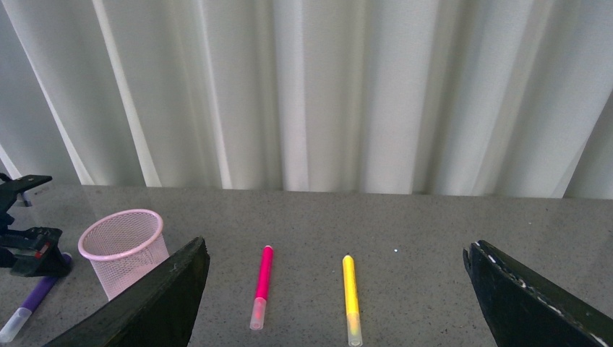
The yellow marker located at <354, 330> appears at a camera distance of 37.2cm.
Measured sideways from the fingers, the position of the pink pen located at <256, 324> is 6.5cm left.
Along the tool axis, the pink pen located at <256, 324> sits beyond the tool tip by 17.0cm.
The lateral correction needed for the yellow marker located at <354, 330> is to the right.
